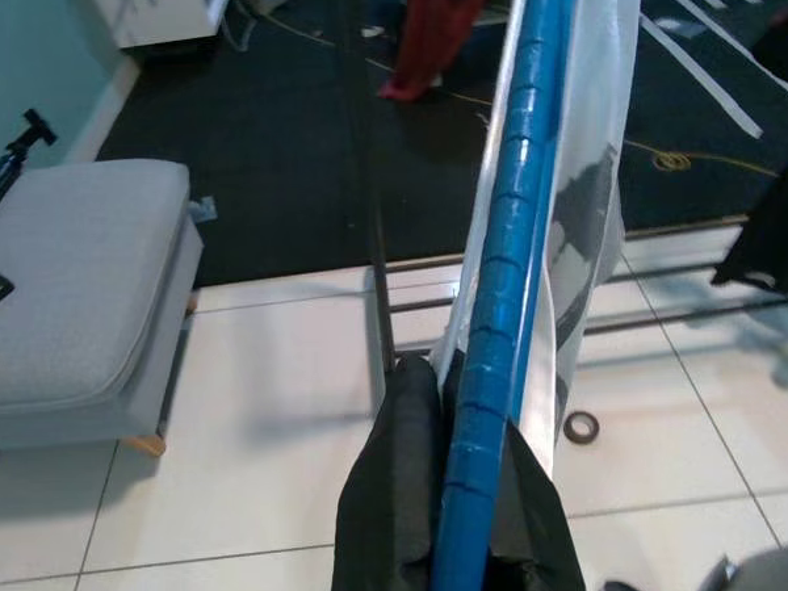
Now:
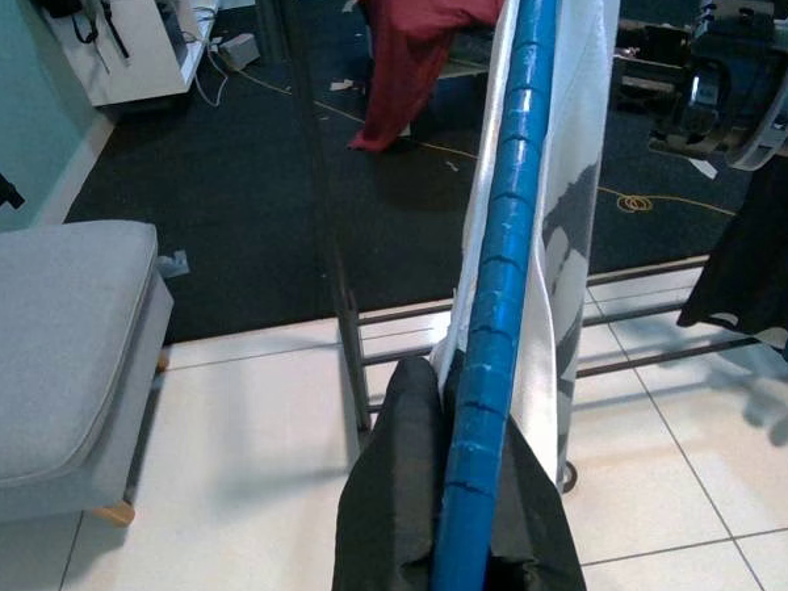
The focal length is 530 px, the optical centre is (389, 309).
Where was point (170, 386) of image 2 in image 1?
[198, 328]
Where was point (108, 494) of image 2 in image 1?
[143, 424]
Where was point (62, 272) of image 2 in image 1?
[97, 208]
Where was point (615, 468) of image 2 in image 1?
[637, 423]
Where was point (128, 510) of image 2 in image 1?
[159, 442]
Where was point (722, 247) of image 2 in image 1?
[762, 209]
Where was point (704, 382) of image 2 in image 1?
[733, 343]
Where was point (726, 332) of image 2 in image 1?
[760, 293]
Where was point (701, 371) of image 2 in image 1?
[731, 331]
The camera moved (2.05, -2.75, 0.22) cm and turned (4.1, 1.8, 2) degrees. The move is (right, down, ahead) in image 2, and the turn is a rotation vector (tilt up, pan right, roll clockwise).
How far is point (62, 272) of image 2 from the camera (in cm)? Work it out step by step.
Same point in image 1: (97, 208)
Lens distortion: small
Corrected for the turn = (97, 208) rotated by (-4.1, -1.8, -2) degrees = (75, 256)
Shift in y = 256 - 272 = -16 px
Pixels from centre = 256 - 309 = -53 px
Depth = (focal length * move down - pixels from centre * move ahead) / shift = (530 * (-2.75) - (-53) * 0.22) / (-16) = (-1457.5 - (-11.66)) / (-16) = -1445.84 / (-16) = 90.4 cm
